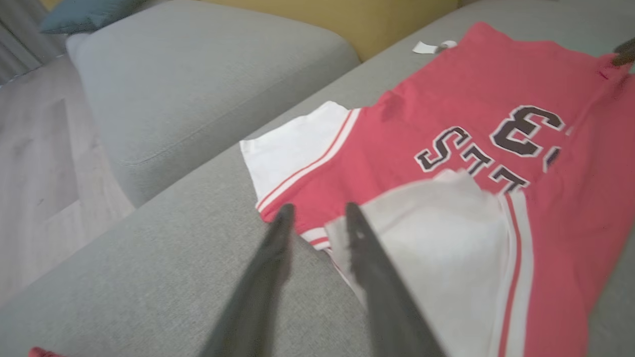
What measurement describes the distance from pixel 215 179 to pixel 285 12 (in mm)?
673

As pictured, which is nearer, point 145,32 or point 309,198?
point 309,198

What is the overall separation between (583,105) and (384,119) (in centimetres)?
20.0

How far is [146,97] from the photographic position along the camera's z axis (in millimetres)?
473

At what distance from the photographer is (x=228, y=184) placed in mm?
269

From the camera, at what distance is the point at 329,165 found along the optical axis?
239mm

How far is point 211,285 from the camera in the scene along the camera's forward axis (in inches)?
7.49

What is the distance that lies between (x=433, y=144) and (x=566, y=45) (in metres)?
0.29

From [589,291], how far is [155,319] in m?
0.29

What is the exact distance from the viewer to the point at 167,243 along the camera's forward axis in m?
0.23

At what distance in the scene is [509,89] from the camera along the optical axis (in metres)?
0.27

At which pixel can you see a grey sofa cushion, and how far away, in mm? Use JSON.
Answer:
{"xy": [198, 72], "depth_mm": 496}

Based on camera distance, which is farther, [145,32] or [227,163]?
[145,32]

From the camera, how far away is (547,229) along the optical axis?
0.15 m

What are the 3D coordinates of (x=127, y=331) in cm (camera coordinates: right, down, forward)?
(-14.7, 11.9, 18.0)

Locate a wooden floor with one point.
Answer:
[31, 163]

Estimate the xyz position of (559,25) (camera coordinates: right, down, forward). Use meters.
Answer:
(0.377, -0.240, 0.367)

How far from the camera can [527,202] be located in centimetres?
16.8

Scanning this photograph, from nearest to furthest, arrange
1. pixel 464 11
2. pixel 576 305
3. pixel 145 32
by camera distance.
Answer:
pixel 576 305 < pixel 464 11 < pixel 145 32
